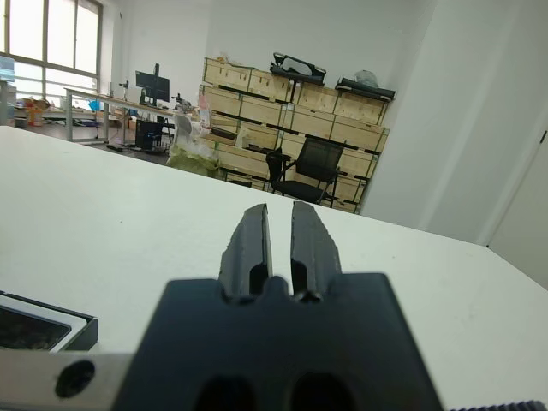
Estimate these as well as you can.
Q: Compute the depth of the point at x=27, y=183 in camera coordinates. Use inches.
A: approximately 15.6 in
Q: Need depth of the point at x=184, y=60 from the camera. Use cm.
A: approximately 320.5 cm
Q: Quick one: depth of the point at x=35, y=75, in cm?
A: approximately 334.3 cm
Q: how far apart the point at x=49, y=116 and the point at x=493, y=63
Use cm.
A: approximately 491.0 cm
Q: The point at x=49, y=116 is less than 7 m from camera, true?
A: yes
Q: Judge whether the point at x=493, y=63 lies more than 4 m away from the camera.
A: no
